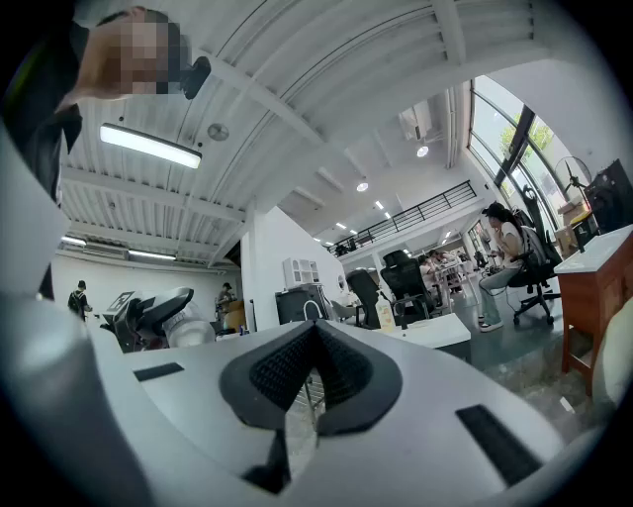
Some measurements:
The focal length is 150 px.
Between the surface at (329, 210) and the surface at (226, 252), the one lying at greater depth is the surface at (329, 210).
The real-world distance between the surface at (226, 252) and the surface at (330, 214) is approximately 5.35 m.
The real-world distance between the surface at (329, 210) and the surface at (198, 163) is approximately 6.63 m.
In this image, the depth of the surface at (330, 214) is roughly 7.43 m.
